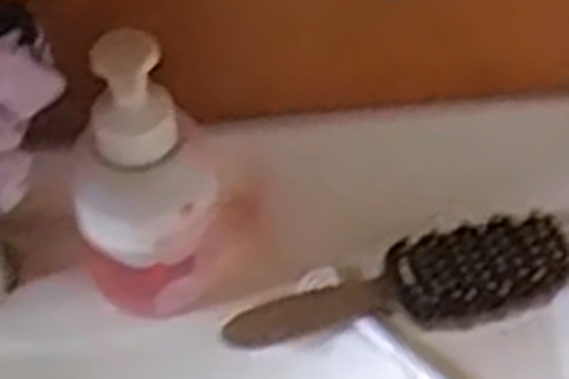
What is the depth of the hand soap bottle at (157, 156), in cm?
78.4
